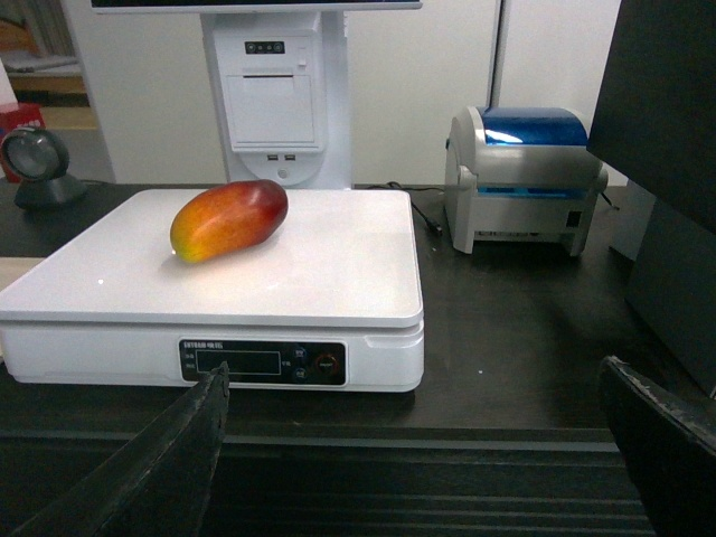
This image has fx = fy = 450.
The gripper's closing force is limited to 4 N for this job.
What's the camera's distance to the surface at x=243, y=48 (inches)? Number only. 21.1
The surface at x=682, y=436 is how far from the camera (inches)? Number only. 3.0
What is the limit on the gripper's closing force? The closing force is limited to 4 N.
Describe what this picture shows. A mango sits on a white digital scale on a dark counter, with a small grey and blue machine behind it to the right and dark gripper fingers at the lower edges.
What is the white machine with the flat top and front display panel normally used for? Weighing items
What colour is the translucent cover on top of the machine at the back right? Blue
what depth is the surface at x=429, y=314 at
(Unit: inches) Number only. 19.5
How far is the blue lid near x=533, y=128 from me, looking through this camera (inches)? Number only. 22.1
